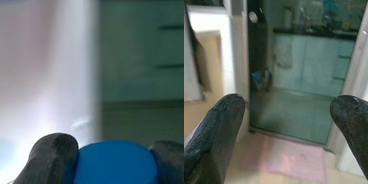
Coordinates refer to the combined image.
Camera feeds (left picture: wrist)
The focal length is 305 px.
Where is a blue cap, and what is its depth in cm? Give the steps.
Location: (114, 174)
Opposite edges: (74, 183), (156, 183)
Apparent size = 156 − 74 = 82 px
True size ≈ 2.3 cm
Depth = focal length × true size / apparent size = 305 × 2.3 / 82 = 8.6 cm
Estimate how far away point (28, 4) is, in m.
0.28
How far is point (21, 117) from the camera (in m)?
0.33
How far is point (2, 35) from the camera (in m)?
0.28
